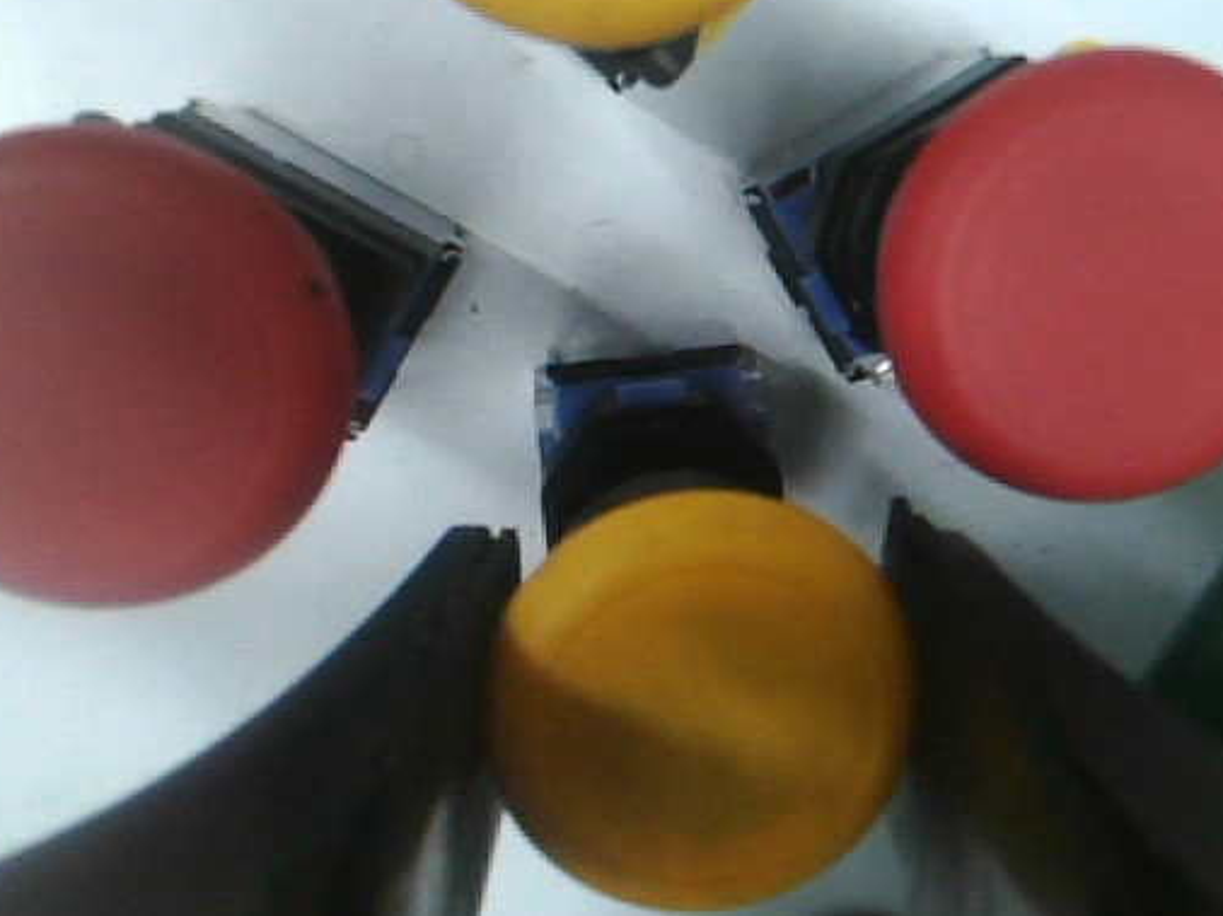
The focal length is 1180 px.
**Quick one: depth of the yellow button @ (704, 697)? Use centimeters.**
Roughly 10.2 cm

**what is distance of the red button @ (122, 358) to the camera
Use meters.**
Roughly 0.091 m

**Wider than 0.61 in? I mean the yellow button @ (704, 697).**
Yes

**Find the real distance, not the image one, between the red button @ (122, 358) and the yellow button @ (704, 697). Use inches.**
Roughly 2.1 in

